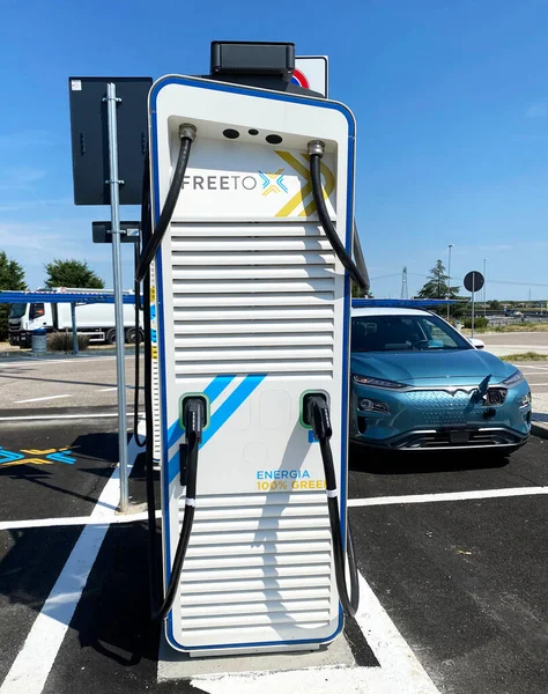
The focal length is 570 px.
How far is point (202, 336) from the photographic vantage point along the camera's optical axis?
8.06 ft

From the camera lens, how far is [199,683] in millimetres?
2516

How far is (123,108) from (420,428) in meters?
3.75

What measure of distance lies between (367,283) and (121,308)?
2680 millimetres

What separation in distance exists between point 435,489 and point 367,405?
0.99m

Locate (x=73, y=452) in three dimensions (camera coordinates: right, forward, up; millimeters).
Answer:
(-2399, 6840, -1265)

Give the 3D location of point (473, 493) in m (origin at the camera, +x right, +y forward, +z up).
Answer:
(1.75, 5.01, -1.28)

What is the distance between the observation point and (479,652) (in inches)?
108

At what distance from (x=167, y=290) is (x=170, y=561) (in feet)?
3.92

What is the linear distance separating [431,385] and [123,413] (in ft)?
9.20

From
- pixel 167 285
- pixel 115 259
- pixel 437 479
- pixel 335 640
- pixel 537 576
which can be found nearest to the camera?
pixel 167 285

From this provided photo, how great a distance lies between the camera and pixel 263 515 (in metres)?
2.59

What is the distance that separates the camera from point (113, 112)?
4.39 m

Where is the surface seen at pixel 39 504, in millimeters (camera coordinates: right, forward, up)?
(-2007, 4902, -1353)

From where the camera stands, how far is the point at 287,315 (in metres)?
2.50

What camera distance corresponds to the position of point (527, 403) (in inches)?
224

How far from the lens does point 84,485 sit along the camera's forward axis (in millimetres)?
5480

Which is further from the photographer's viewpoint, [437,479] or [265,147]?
[437,479]

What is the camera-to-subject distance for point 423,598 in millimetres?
3260

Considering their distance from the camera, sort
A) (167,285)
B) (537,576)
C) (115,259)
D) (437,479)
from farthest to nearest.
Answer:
(437,479)
(115,259)
(537,576)
(167,285)

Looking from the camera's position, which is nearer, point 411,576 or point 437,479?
point 411,576

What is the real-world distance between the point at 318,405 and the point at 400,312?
5026 mm
